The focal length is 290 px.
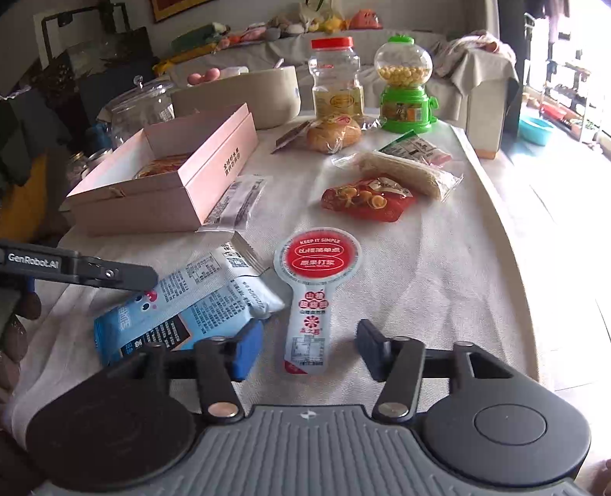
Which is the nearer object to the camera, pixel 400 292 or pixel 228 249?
pixel 400 292

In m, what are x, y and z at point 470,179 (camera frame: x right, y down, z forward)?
(0.178, -0.075, 0.270)

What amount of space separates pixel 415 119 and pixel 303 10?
6.377 ft

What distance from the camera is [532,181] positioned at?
121.2cm

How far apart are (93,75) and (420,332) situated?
247.4cm

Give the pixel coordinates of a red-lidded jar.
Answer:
(335,81)

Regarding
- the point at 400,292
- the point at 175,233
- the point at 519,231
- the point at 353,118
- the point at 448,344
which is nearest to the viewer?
the point at 448,344

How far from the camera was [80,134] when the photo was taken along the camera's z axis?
1542 mm

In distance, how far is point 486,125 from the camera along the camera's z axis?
1263mm

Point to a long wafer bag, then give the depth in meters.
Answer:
[405, 172], 0.263 meters

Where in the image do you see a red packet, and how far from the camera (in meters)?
[366, 199], 0.242 meters

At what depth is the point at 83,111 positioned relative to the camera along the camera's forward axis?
4.677 ft

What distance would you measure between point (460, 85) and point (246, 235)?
1469 mm

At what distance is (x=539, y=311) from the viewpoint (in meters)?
0.14

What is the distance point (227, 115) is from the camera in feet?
1.21

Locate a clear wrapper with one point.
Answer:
[239,200]

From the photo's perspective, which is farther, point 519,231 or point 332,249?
point 519,231

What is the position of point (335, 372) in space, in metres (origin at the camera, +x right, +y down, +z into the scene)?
(0.017, 0.068, 0.148)

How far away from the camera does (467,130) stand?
1313 millimetres

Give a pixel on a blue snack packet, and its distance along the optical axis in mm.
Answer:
(196, 301), 178 mm

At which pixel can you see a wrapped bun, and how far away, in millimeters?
[334, 133], 331 millimeters

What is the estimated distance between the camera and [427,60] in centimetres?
31.6

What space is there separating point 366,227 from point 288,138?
191 mm
